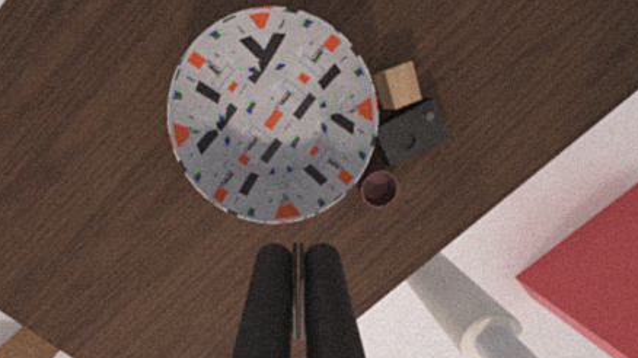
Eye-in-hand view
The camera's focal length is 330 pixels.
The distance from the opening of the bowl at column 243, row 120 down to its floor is 7.5 cm.
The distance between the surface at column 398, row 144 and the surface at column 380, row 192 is 6.4 cm.
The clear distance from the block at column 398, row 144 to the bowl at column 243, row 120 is 3.0 cm.
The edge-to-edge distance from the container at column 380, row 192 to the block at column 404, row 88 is 6.5 cm.
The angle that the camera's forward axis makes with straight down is 15 deg.
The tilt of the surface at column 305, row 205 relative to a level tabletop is 72 deg.
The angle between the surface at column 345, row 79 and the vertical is 27 deg.
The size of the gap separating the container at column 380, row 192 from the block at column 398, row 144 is 0.6 cm.
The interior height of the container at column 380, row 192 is 2.5 cm.
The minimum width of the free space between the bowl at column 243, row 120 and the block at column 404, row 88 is 3.5 cm.
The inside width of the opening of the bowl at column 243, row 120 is 18.3 cm.
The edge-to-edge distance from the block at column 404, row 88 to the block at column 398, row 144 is 0.7 cm.
